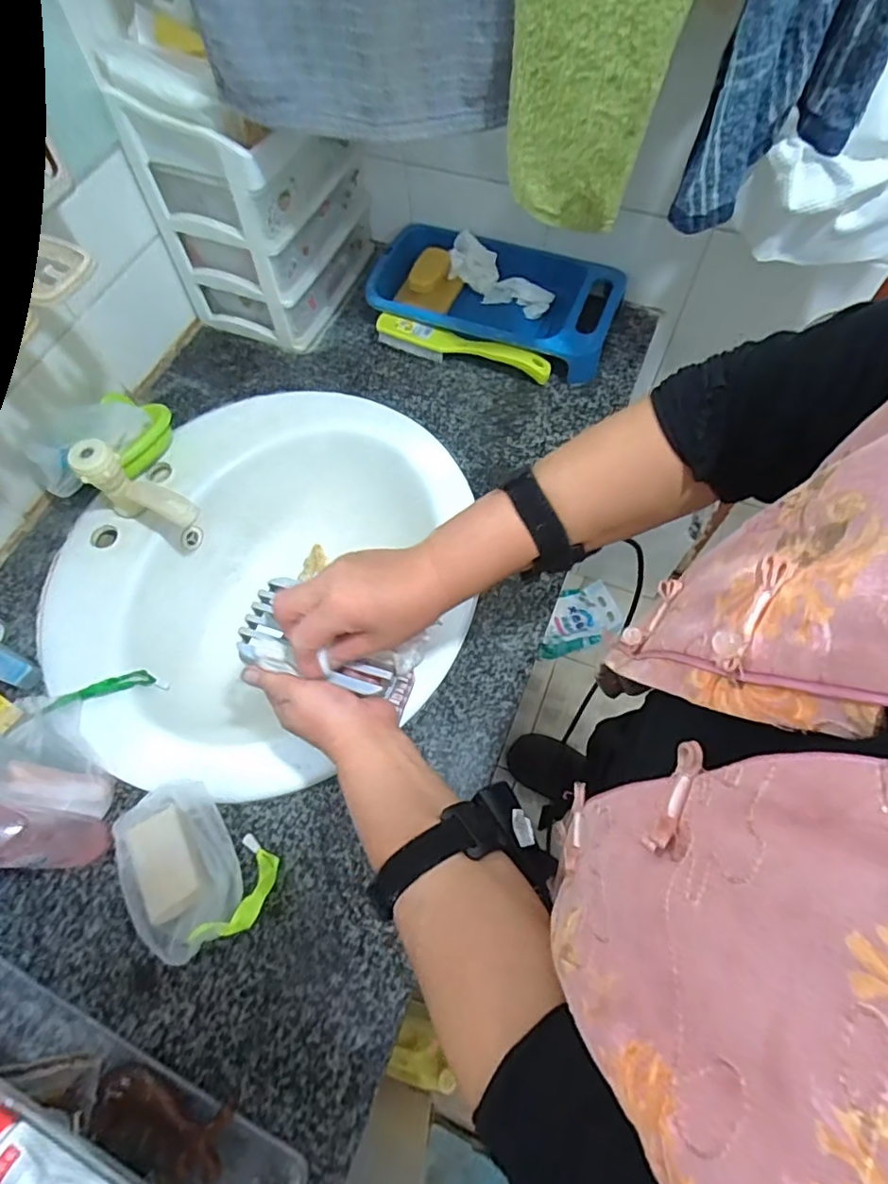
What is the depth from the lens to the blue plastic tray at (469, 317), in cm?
77.3
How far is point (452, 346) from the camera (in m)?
0.727
